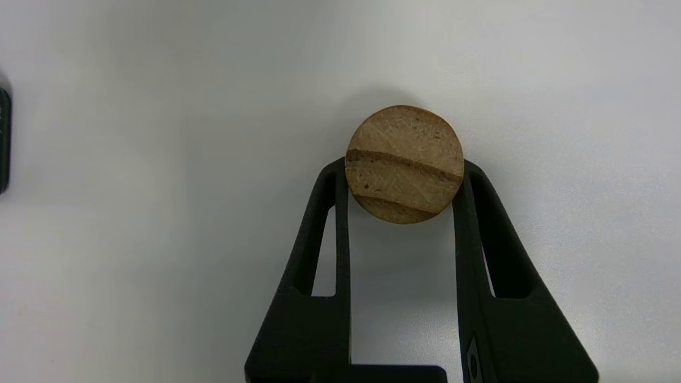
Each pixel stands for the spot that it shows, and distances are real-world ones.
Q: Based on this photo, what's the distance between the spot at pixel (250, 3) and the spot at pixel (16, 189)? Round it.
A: 11 centimetres
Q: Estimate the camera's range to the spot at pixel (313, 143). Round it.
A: 13 centimetres
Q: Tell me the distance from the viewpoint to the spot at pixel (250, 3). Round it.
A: 13 centimetres
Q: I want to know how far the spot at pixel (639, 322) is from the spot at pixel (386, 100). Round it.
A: 11 centimetres
